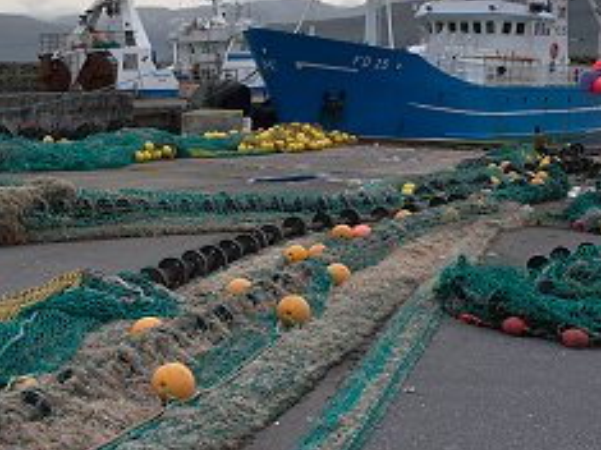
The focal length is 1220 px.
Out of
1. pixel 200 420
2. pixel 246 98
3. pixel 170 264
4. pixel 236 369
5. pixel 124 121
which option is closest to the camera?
pixel 200 420

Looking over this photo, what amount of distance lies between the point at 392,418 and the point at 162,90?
35612 mm

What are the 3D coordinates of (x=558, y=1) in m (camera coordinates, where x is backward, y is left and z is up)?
(-33.68, -6.75, 5.92)

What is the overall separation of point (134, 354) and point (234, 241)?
117 inches

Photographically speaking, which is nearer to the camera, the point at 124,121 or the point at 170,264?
the point at 170,264

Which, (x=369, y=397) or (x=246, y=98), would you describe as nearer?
(x=369, y=397)

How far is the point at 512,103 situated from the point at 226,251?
76.6 ft

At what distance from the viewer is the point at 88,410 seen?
13.4 feet

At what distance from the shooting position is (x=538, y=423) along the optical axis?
4.76m

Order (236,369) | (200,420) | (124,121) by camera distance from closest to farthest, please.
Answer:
(200,420) < (236,369) < (124,121)

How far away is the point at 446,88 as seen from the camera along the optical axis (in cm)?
2743

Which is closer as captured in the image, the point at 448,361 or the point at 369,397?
the point at 369,397

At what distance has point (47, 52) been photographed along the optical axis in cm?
4234

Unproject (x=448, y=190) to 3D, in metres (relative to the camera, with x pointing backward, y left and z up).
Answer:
(-11.29, -1.32, 0.31)

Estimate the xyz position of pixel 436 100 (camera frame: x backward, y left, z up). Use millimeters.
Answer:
(-27278, -2906, 2696)

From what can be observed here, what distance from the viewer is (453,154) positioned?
17.9m

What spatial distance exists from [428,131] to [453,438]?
2296 cm

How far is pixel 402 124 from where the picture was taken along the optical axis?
89.0 feet

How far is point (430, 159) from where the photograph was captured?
1690 cm

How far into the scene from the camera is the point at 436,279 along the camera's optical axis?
23.7ft

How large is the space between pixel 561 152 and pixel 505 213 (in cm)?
633

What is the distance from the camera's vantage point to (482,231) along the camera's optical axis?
951cm

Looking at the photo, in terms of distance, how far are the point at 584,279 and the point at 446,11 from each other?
25.5 metres
